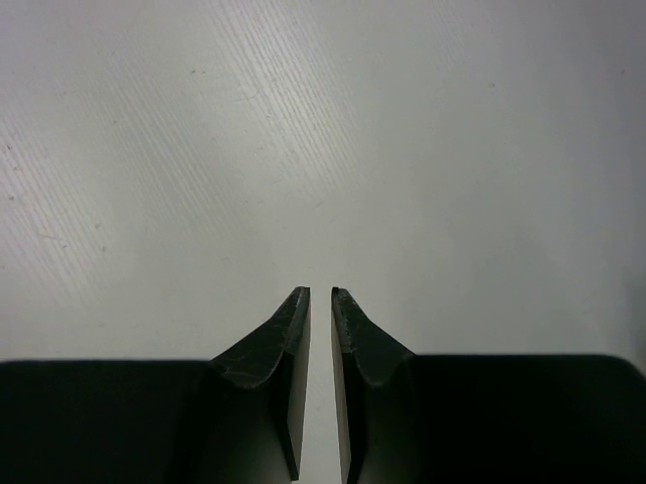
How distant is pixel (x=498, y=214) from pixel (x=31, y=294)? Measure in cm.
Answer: Roughly 36.2 centimeters
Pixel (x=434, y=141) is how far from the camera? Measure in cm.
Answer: Roughly 32.5 centimeters
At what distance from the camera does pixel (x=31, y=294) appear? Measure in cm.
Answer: Roughly 27.6 centimeters
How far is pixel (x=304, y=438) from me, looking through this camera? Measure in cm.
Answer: Roughly 30.4 centimeters
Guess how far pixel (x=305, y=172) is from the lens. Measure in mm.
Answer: Roughly 308 millimeters
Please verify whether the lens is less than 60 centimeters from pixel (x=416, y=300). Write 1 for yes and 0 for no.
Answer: 1
